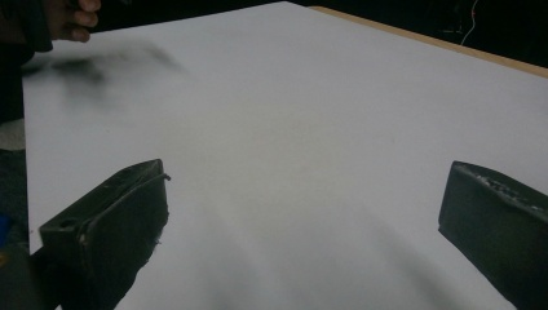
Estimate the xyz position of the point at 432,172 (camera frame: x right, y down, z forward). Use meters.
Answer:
(0.119, 0.013, 0.210)

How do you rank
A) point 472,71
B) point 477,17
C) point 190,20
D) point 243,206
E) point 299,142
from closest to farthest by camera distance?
point 243,206 → point 299,142 → point 472,71 → point 190,20 → point 477,17

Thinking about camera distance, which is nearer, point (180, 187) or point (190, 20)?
point (180, 187)

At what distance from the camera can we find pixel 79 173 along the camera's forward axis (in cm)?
21.4

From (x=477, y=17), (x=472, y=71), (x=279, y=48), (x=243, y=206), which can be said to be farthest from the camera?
(x=477, y=17)

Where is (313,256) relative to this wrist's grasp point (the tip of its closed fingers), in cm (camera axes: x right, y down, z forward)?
(1.4, 5.1, 4.8)

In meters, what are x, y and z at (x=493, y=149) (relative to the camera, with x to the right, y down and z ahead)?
(0.181, -0.005, 0.230)

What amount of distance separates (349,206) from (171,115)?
0.19 m

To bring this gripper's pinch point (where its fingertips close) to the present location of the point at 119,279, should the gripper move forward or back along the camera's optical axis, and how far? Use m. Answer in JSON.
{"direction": "back", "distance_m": 0.049}

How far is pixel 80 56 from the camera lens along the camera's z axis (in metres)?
0.40

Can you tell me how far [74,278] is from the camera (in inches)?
2.20

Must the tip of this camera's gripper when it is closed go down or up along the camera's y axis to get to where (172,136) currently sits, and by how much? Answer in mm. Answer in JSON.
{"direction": "up", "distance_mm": 23}

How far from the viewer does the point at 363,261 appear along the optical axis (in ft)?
0.51

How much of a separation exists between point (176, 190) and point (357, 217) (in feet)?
0.41

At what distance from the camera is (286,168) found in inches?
8.51

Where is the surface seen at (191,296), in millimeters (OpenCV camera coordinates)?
(-42, 73, 143)

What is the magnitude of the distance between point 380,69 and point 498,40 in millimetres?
1794

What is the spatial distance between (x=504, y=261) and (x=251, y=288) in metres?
0.11

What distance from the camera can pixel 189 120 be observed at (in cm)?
26.9

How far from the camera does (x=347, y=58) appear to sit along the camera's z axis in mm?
379

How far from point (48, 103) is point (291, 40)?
1.075ft

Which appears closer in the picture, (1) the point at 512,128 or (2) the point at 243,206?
(2) the point at 243,206

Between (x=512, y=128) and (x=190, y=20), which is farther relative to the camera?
(x=190, y=20)

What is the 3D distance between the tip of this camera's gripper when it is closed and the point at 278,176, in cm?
9.9

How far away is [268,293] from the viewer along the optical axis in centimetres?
14.4

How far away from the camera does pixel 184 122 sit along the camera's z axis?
0.879 feet

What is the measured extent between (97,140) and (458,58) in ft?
1.45
